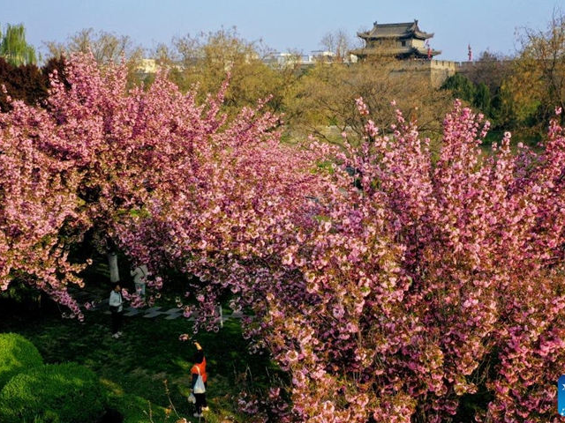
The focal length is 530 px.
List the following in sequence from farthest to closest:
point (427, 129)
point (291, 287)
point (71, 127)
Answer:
point (427, 129), point (71, 127), point (291, 287)

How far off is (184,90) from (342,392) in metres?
38.7

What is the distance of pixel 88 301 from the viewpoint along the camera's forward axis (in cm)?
1901

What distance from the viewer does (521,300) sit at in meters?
8.23

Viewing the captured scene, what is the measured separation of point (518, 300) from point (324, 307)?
9.71 feet

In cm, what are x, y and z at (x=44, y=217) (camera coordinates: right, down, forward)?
(-657, 16, 1425)

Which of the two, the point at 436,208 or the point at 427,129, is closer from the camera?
the point at 436,208

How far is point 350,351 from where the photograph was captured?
9.14 meters

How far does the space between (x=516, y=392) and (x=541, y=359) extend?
620 millimetres

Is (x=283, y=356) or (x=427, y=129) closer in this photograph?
(x=283, y=356)

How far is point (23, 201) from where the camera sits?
1429 centimetres

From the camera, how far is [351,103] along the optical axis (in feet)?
109

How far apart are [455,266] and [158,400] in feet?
24.7

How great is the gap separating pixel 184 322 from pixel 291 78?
107 ft

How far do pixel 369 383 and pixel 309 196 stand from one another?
13.5m

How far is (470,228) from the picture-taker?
29.8ft

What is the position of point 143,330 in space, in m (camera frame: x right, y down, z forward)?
(-4.36, 3.75, 16.29)

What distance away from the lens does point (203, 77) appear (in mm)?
42501

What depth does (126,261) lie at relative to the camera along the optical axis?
23592 millimetres

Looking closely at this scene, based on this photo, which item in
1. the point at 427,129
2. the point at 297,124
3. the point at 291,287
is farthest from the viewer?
the point at 297,124

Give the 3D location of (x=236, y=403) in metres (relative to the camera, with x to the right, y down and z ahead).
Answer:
(-1.06, 4.38, 11.96)

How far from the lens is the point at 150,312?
1798 centimetres
